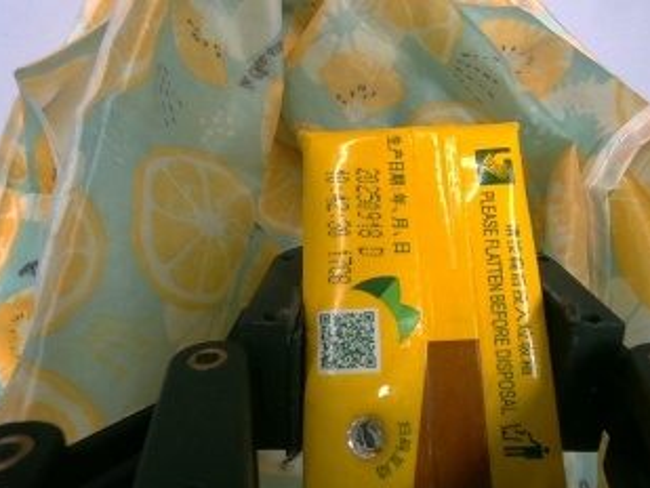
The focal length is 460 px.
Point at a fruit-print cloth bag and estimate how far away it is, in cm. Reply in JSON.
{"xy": [139, 215], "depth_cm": 11.1}
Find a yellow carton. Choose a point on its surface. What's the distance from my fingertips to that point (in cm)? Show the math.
Where the fingertips would meet: pixel (409, 283), depth: about 11.4 cm
Yellow carton: pixel (434, 425), depth: about 7.4 cm
Ahead = object depth - fingertip depth = 7.4 - 11.4 = -4.0 cm
Right of the fingertips: about 0.1 cm
Down from the fingertips: about 2.1 cm
Straight-line distance = sqrt(ahead^2 + right^2 + down^2) = sqrt((-4.0)^2 + 0.1^2 + 2.1^2) = 4.5 cm
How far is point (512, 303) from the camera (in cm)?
7.9
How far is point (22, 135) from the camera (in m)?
0.191
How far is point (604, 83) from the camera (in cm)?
12.5
